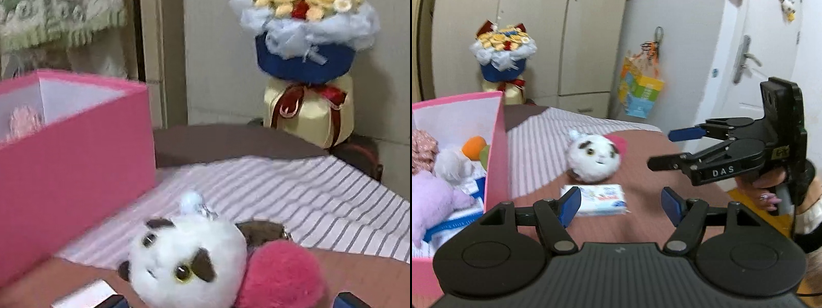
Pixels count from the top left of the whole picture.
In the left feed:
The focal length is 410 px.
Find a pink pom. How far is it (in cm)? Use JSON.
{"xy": [280, 285], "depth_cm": 24.5}
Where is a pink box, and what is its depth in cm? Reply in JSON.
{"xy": [17, 195], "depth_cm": 27.7}
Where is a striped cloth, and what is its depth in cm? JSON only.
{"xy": [312, 200], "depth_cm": 40.9}
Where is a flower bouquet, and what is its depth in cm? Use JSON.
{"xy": [307, 30], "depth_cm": 64.1}
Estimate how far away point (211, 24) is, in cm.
99.1
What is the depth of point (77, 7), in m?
1.048
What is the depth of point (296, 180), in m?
0.443
